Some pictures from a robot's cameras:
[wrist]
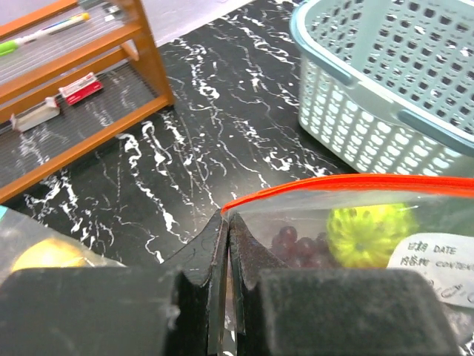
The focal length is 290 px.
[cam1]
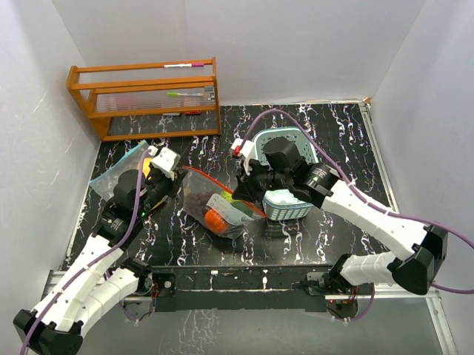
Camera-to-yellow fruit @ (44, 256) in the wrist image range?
0.330 m

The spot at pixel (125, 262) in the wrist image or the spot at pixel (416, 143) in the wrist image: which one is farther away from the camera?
the spot at pixel (125, 262) in the wrist image

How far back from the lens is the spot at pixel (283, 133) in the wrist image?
0.474 m

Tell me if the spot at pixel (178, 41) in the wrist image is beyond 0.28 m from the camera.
yes

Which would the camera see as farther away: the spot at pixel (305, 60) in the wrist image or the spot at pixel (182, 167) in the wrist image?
the spot at pixel (182, 167) in the wrist image

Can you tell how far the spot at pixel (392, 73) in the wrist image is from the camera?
0.456 m

